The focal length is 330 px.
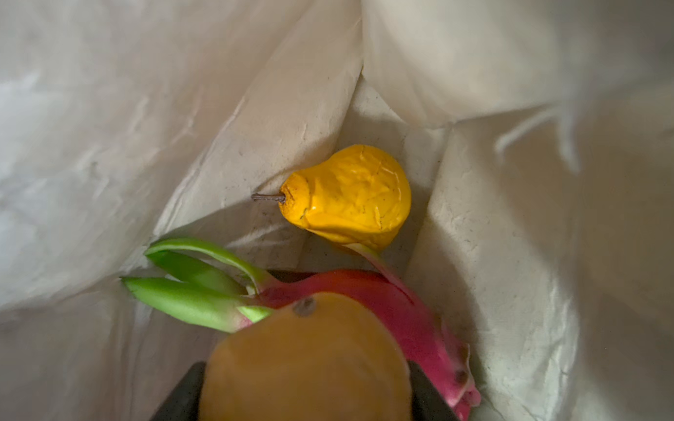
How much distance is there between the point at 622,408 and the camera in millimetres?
125

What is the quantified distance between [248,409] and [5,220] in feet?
0.213

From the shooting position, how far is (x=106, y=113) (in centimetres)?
5.8

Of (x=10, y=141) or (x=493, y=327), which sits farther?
(x=493, y=327)

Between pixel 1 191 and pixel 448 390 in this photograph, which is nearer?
pixel 1 191

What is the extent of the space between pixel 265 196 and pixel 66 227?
114 millimetres

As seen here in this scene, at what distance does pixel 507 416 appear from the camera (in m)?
0.180

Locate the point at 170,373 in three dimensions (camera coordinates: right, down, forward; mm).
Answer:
(-102, 93, 194)

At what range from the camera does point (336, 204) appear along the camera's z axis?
188mm

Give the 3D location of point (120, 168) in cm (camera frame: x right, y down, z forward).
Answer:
(-5.4, -1.0, 7.6)

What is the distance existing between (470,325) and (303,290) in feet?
0.324

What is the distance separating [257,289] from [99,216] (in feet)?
0.321

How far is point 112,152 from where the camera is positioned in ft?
0.226

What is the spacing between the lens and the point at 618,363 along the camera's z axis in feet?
0.417

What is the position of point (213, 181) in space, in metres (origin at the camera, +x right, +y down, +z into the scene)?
(-0.064, -0.015, 0.164)

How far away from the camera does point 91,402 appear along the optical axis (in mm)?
139

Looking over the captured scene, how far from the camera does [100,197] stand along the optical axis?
0.080m

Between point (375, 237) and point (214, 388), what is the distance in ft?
0.453

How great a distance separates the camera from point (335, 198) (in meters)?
0.187

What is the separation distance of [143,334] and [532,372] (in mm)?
196

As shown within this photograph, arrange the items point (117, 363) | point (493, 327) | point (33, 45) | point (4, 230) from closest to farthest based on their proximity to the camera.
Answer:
point (33, 45)
point (4, 230)
point (117, 363)
point (493, 327)

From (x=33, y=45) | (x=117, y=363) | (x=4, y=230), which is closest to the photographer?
(x=33, y=45)

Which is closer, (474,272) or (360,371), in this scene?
(360,371)
